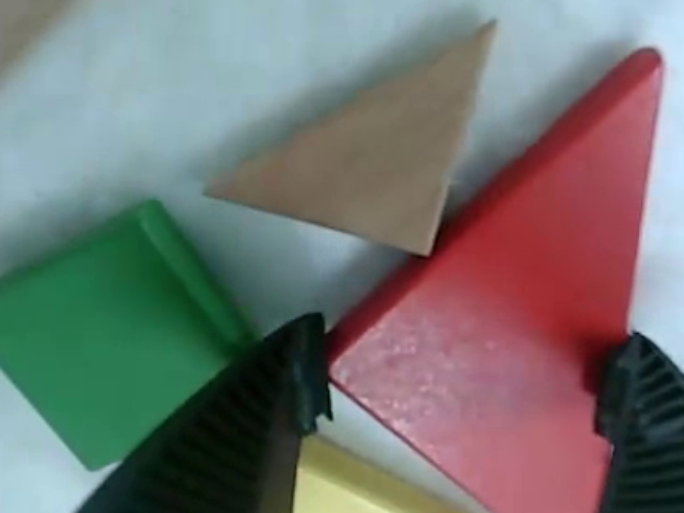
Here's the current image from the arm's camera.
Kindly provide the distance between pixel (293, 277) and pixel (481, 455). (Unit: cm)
4.1 cm

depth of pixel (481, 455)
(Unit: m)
0.119 m

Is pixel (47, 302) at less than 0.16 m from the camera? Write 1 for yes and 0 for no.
1

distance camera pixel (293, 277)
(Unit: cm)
11.8 cm

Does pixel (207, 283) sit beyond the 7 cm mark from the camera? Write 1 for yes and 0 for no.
1

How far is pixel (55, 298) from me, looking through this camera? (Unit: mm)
113 mm

